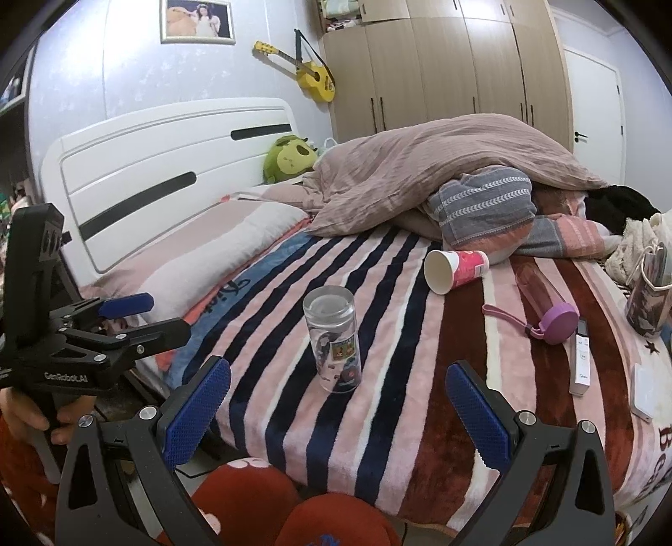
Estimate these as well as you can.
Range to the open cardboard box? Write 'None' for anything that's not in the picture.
None
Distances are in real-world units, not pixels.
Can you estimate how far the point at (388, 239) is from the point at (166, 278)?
585 mm
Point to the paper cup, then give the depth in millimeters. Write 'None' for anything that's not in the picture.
(454, 271), 415 mm
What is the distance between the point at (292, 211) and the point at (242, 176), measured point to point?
494 mm
